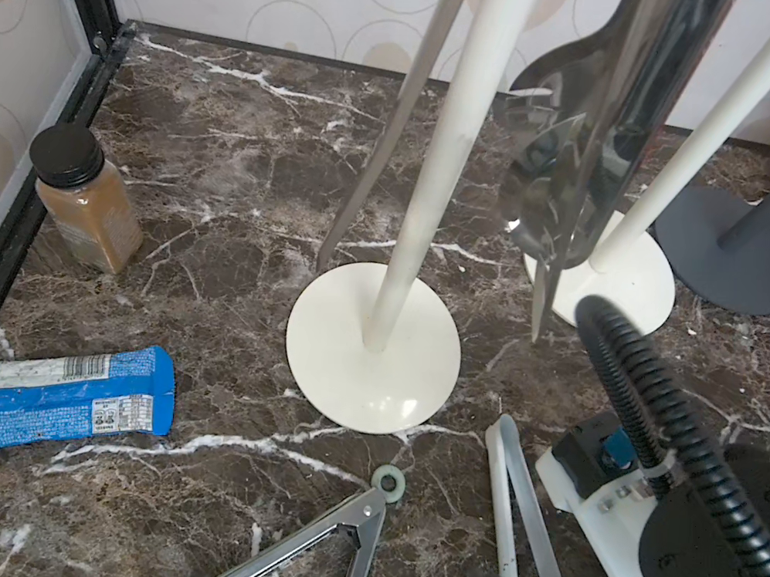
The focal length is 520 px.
Keeping the camera still, which direction would the spice bottle have to move to be centred left-to-right in the image? Answer left or right.

right

Work out the camera-relative left/right, up/down and forward/back move that takes the spice bottle at column 80, row 187 to the spot where the blue packet at column 106, row 393 is. [centimeters]

right: 1 centimetre, down: 13 centimetres and forward: 2 centimetres

Is a gripper opening of 3.2 centimetres wide enough to fit around the spice bottle? Write 1 for yes and 0 for no.

0

